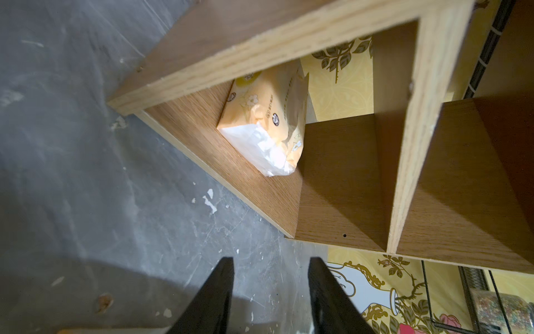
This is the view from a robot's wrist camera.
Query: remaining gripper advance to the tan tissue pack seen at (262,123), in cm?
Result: It's 9.8 centimetres.
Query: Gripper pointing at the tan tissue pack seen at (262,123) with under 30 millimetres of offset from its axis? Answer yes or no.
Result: No
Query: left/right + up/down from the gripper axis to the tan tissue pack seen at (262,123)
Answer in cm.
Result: Shift 0.5 centimetres to the left and 4.3 centimetres up.
